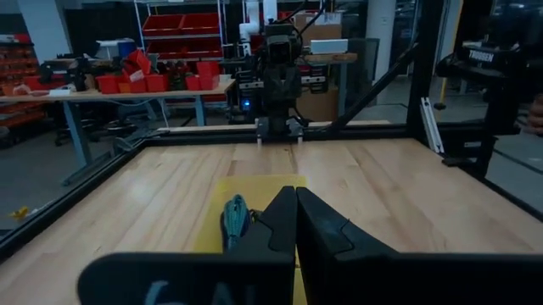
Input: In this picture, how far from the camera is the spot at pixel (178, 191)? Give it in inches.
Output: About 20.3 inches
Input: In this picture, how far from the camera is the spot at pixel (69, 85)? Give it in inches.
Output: About 93.3 inches
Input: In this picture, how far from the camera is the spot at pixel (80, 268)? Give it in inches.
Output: About 13.2 inches
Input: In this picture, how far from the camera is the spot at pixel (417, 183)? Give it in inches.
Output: About 20.3 inches
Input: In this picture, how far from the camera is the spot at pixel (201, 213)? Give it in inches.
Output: About 17.4 inches
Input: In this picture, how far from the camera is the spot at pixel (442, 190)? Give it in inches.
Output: About 19.3 inches
